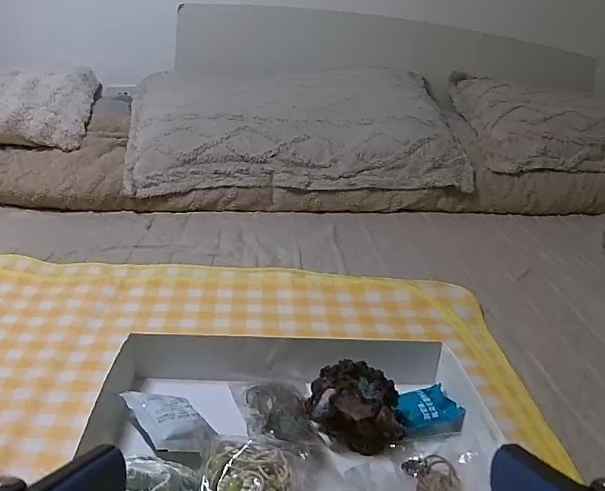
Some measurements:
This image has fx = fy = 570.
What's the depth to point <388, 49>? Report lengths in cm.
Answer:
Its depth is about 141.3 centimeters.
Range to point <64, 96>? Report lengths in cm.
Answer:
Depth: 112.3 centimeters.
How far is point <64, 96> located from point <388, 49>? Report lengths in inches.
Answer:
Estimated: 31.9 inches.
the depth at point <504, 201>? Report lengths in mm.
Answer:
Depth: 1149 millimeters.
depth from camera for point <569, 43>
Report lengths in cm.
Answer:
It's about 144.4 centimeters away.
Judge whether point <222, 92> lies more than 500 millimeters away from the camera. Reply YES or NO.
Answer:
YES
